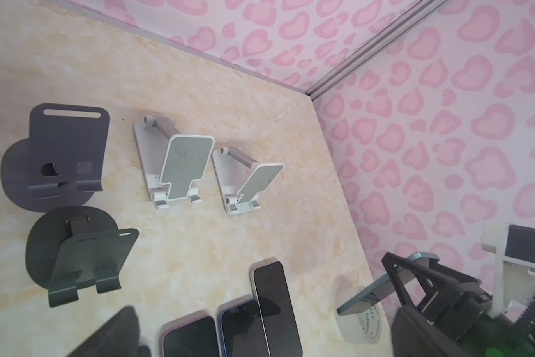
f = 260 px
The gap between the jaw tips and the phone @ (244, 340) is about 321 millimetres.
